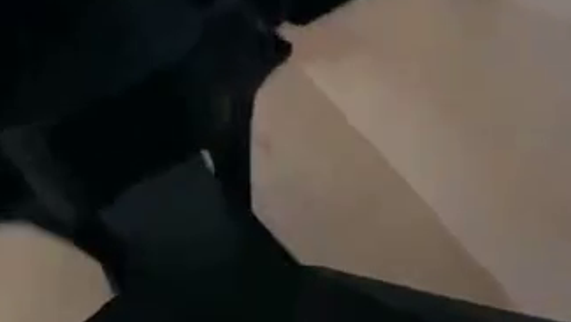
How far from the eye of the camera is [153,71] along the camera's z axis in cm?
10.6

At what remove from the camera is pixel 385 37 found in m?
0.380

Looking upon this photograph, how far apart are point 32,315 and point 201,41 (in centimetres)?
22.3

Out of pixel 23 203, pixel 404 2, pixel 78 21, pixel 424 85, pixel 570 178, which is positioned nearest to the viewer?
pixel 78 21

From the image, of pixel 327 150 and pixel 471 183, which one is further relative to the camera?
pixel 327 150

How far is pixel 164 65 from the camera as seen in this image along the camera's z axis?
106mm

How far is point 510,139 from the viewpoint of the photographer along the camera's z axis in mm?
286

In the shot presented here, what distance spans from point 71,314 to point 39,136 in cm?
19.5

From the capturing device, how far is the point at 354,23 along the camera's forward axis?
15.90 inches

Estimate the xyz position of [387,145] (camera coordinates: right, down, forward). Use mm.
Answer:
(50, -8, 303)

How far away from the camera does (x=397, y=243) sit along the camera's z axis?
255 millimetres

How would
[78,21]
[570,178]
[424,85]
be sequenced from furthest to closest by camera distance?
1. [424,85]
2. [570,178]
3. [78,21]

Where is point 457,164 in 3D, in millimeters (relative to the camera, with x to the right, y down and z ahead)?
(78, 2, 282)

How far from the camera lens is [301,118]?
1.111 ft

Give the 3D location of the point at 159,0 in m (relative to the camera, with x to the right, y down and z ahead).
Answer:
(-0.024, -0.030, 0.104)

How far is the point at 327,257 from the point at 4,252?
0.193 meters

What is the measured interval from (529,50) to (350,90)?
95 millimetres

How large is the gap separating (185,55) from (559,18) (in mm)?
299

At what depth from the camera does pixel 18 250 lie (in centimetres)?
31.2

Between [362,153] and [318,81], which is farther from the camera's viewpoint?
[318,81]

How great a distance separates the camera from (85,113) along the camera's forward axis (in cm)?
10.3

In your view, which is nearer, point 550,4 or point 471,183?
point 471,183
